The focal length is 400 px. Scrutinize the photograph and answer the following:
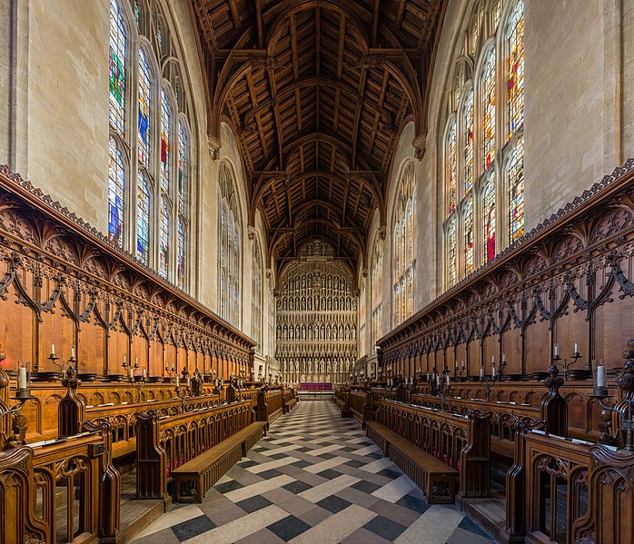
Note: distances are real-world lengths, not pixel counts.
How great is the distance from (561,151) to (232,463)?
725 centimetres

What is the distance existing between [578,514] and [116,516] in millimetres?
3397

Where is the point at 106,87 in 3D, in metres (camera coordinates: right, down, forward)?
(-4.18, -3.66, 7.96)

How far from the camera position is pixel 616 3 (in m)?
5.54

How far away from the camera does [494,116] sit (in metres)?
10.1

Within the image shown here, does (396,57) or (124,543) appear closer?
(124,543)

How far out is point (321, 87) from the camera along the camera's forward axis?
793 inches

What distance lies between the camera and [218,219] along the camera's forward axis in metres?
18.0

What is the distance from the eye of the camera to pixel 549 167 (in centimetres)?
695

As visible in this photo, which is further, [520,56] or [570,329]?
[520,56]

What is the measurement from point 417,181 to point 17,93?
14.1 meters

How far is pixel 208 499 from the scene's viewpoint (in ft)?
14.8

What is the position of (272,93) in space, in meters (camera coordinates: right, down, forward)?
(-2.04, -8.11, 18.14)

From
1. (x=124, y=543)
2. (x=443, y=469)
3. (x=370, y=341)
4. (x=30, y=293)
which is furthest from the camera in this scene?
(x=370, y=341)

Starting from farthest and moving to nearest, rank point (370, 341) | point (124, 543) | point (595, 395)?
point (370, 341) → point (124, 543) → point (595, 395)

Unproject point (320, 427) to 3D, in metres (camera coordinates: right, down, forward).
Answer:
(0.09, 4.35, 11.22)

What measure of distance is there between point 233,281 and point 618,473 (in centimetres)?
2052

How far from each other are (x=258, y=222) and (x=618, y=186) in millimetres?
24353

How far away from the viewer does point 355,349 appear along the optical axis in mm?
36781

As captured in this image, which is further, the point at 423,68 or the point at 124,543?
the point at 423,68

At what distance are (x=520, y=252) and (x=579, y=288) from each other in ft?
4.43

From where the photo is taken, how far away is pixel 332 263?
38125 millimetres

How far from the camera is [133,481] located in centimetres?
495
